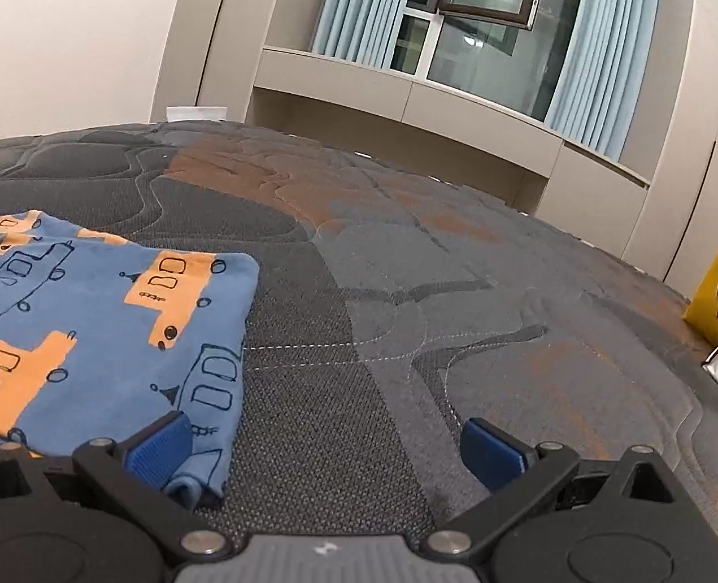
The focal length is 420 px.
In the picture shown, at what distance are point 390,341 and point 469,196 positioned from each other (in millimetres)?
990

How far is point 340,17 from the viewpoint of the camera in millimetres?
1896

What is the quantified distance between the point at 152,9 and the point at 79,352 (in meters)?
2.08

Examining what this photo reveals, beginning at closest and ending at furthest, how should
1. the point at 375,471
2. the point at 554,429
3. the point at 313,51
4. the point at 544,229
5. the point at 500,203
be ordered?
1. the point at 375,471
2. the point at 554,429
3. the point at 544,229
4. the point at 500,203
5. the point at 313,51

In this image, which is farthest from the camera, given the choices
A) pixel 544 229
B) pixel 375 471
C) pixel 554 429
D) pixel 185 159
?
pixel 544 229

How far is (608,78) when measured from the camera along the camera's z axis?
170.4 centimetres

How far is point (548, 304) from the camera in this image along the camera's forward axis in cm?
47.4

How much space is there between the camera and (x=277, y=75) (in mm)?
1669

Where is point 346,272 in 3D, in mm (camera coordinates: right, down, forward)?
(-10, -16, 354)

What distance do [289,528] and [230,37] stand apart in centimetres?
205.0

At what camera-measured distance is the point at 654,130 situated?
4.890ft

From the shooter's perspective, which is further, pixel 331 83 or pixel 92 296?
pixel 331 83

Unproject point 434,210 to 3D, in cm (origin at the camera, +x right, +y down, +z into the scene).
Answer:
(14.0, -15.1, 76.2)

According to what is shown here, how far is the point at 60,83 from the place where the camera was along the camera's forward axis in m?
1.21

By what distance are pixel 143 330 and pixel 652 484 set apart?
0.673 ft

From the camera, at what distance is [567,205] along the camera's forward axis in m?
1.60

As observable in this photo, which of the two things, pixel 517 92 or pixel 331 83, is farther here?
pixel 517 92

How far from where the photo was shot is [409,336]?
29.0 cm

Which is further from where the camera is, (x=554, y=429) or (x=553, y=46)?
(x=553, y=46)

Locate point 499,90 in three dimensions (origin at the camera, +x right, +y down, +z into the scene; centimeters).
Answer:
(84.3, -120.1, 219.3)

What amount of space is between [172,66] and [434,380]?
6.966 feet

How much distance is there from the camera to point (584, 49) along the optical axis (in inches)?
66.18

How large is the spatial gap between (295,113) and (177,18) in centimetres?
83.2
